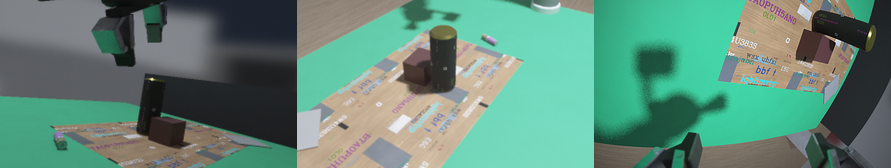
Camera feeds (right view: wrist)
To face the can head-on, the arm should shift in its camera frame up.
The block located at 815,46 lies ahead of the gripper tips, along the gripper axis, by 19.6 cm.
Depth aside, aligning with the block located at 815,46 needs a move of 12.9 cm right and 2.8 cm up.
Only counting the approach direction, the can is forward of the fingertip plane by 17.0 cm.
